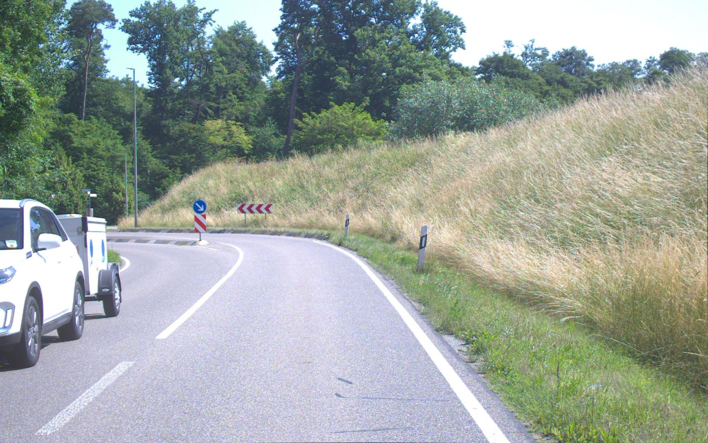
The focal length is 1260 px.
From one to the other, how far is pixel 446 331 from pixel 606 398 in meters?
5.75

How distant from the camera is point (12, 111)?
33123mm

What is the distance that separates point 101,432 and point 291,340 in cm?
546

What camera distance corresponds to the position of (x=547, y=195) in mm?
29211

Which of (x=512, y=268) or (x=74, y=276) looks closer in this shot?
(x=74, y=276)

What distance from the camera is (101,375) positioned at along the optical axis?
11120mm

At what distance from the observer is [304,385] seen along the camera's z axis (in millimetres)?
10339

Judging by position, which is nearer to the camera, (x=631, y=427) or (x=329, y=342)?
(x=631, y=427)

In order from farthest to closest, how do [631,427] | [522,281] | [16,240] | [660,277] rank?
[522,281] → [16,240] → [660,277] → [631,427]

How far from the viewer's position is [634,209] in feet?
66.5

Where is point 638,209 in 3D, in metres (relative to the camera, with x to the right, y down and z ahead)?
(4.60, -0.12, 20.25)

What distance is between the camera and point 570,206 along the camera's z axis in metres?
25.0

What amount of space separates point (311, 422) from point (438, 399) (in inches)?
54.0

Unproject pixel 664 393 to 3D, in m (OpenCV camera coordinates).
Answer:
(2.22, 1.24, 8.95)

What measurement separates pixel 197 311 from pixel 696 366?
820 centimetres

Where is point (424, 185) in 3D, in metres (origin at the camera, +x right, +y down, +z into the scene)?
(3.11, -1.35, 54.14)

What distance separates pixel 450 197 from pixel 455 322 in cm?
3123

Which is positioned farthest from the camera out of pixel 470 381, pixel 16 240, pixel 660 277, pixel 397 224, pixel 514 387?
pixel 397 224

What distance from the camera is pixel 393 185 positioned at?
5966 centimetres

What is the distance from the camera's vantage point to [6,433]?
843 cm

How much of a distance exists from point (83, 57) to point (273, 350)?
119 ft

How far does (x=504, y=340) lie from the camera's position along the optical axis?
41.0ft
